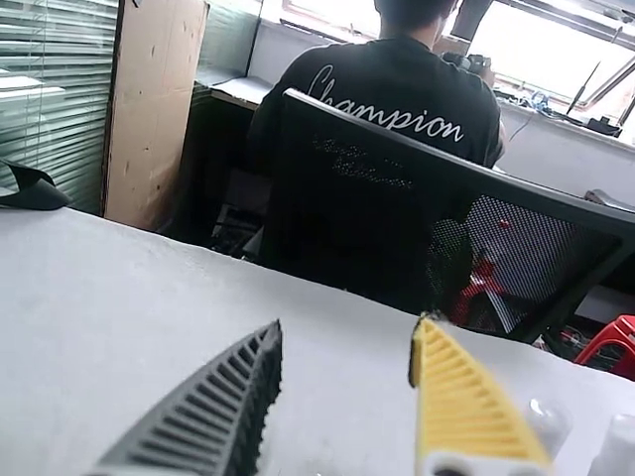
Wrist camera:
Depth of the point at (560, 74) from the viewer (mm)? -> 2347
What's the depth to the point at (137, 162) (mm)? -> 1136
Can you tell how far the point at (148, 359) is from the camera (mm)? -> 341
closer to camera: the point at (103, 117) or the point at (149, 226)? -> point at (103, 117)
